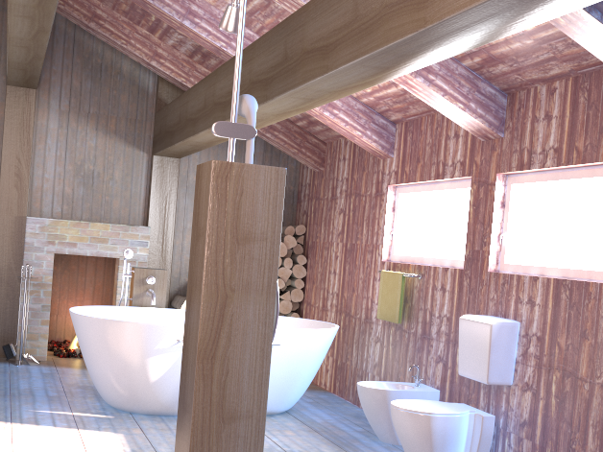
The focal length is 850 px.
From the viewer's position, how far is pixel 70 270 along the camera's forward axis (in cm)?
906

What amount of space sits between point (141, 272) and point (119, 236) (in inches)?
51.6

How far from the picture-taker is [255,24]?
6018mm

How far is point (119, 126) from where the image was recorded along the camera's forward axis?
26.5ft

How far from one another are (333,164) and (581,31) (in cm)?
427

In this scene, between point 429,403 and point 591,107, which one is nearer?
point 591,107

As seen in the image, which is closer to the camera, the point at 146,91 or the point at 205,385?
the point at 205,385

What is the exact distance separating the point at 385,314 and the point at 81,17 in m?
3.64

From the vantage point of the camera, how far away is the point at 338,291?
7.36 m

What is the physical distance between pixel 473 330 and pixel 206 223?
2.47 m

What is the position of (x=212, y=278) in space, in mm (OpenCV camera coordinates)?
(-293, 174, 2791)

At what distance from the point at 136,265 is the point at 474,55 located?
420 cm

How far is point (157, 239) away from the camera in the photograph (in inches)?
319

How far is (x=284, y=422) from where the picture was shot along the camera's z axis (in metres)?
5.83

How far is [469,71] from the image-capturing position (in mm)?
4995

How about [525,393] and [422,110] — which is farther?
[422,110]

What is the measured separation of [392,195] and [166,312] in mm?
1976

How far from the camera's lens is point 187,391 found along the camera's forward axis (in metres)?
2.87

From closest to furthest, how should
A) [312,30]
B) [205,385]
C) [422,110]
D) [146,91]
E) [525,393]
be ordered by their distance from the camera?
[205,385], [312,30], [525,393], [422,110], [146,91]

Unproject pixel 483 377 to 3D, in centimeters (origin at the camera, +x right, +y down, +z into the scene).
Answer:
(100, 84, 470)

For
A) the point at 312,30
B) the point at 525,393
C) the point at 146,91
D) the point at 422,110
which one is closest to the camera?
the point at 312,30

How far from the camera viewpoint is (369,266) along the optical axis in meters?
6.77

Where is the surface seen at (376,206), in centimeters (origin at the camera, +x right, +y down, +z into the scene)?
(59, -15, 673)
